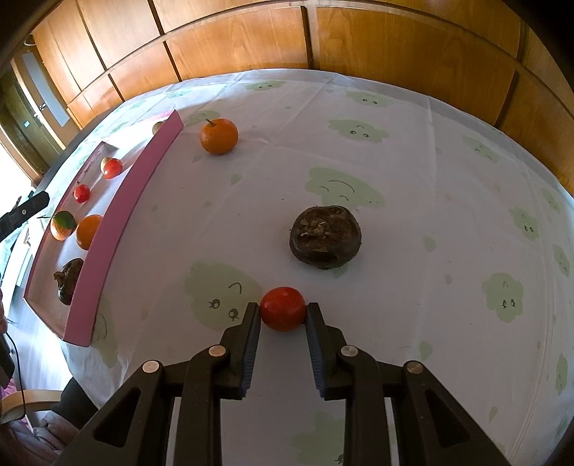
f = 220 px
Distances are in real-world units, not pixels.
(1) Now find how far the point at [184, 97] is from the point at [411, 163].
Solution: Just about 409 mm.
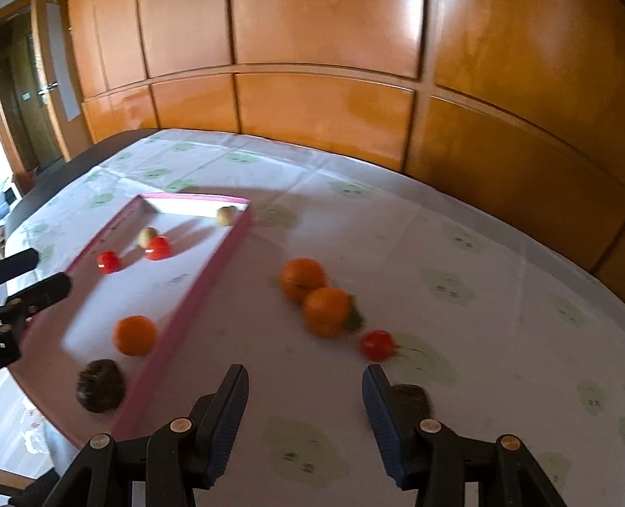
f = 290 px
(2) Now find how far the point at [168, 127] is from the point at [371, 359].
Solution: Just about 853 mm.
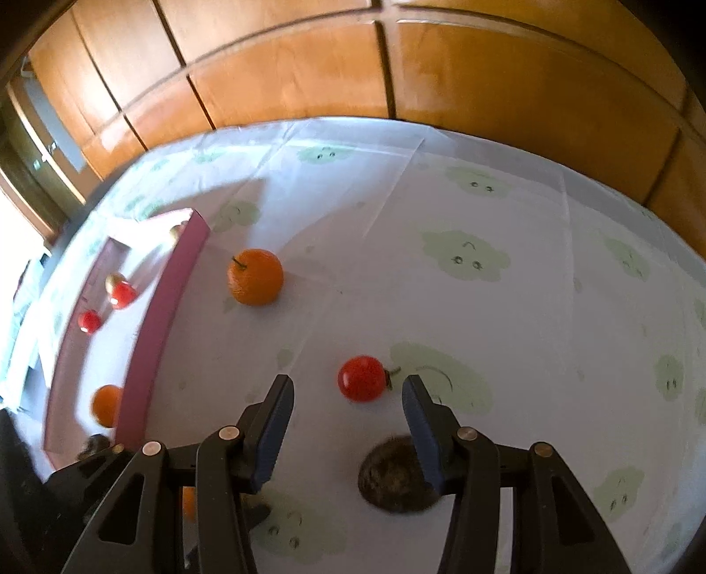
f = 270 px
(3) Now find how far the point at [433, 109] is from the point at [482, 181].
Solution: Just about 139 mm.
